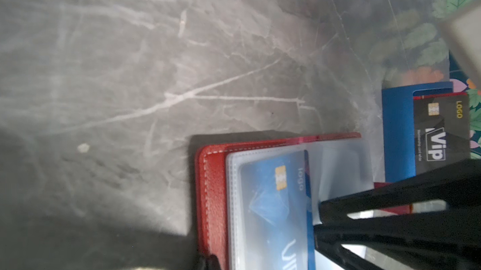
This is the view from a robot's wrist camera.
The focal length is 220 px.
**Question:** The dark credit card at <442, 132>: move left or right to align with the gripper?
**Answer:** Left.

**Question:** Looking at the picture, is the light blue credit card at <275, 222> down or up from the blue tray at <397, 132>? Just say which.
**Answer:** Down.

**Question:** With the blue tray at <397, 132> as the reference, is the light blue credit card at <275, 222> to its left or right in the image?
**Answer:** Left.

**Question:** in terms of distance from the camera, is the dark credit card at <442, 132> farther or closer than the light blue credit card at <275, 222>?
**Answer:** Farther.

